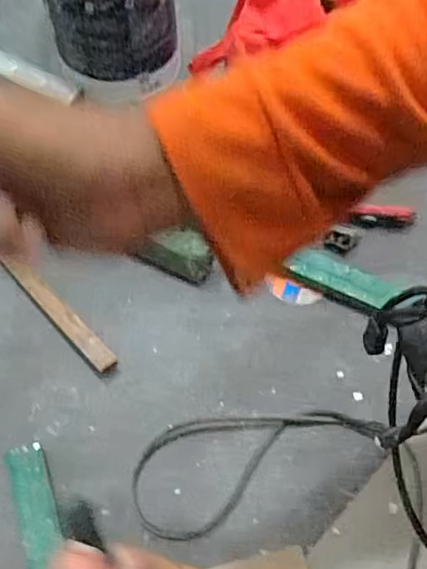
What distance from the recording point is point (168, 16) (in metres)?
0.815

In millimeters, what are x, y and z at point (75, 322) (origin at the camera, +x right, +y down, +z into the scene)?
(-157, 50, 612)

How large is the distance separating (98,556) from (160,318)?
43.3cm

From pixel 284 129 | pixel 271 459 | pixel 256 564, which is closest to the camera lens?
pixel 284 129

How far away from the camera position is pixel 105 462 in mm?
538

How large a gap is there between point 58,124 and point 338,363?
437mm

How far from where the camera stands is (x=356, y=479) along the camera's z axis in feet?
1.713

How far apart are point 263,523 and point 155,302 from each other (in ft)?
0.945

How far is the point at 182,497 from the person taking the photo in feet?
1.699

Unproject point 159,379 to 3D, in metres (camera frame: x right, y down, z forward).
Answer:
(-0.062, 0.113, 0.595)

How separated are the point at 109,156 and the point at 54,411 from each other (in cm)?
39.1

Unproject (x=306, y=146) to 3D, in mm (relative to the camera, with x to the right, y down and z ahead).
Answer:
(47, -65, 279)

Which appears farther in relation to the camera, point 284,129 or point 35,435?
point 35,435

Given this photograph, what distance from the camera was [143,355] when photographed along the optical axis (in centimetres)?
60.8

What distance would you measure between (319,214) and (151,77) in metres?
0.607

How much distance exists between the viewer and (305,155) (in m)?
0.282

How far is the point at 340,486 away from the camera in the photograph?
0.519 meters

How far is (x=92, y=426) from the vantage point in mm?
560

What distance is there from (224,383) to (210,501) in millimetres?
137

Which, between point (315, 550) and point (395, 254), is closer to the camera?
point (315, 550)

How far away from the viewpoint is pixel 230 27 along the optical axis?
2.572 feet

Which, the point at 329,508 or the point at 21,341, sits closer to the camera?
the point at 329,508

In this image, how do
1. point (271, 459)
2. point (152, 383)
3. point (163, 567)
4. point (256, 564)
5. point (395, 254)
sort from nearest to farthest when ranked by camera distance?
point (163, 567) < point (256, 564) < point (271, 459) < point (152, 383) < point (395, 254)
